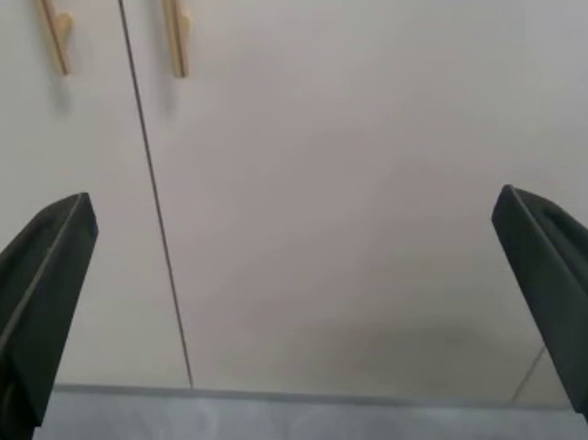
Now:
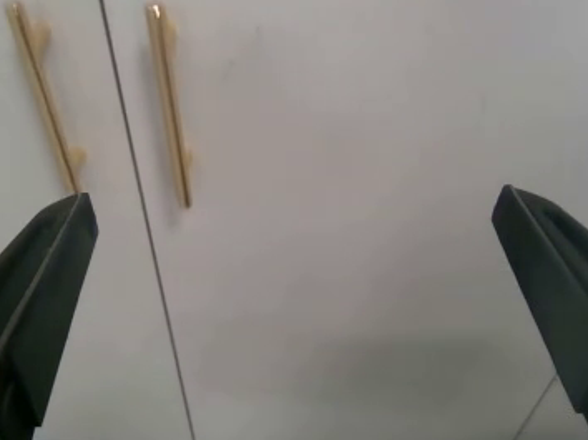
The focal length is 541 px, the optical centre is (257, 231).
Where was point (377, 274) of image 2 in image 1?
[386, 174]
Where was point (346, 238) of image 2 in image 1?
[353, 128]
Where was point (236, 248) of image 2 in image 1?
[236, 142]
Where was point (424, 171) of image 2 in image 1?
[438, 42]
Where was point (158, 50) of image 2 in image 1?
out of view
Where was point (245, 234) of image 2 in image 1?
[245, 125]
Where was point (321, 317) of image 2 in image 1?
[325, 229]
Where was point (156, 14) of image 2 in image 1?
out of view
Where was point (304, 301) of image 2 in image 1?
[308, 208]
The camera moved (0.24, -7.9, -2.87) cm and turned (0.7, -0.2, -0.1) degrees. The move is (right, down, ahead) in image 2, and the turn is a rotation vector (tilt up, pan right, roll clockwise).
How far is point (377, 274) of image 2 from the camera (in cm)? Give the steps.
Match in image 1: (386, 174)
Lens distortion: small
With the camera's turn undone = (386, 174) rotated by (-0.7, 0.2, 0.1) degrees = (388, 181)
Disparity in y = 181 - 274 = -93 px
Pixels from centre = 181 - 231 = -50 px
Depth = (focal length * move down - pixels from centre * move ahead) / disparity = (541 * (-7.9) - (-50) * (-2.87)) / (-93) = (-4273.9 - 143.5) / (-93) = -4417.4 / (-93) = 47.5 cm
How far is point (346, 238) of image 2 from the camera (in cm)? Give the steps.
Match in image 1: (353, 128)
Lens distortion: small
With the camera's turn undone = (353, 128) rotated by (-0.7, 0.2, 0.1) degrees = (355, 135)
Disparity in y = 135 - 238 = -103 px
Pixels from centre = 135 - 231 = -96 px
Depth = (focal length * move down - pixels from centre * move ahead) / disparity = (541 * (-7.9) - (-96) * (-2.87)) / (-103) = (-4273.9 - 275.52) / (-103) = -4549.42 / (-103) = 44.2 cm
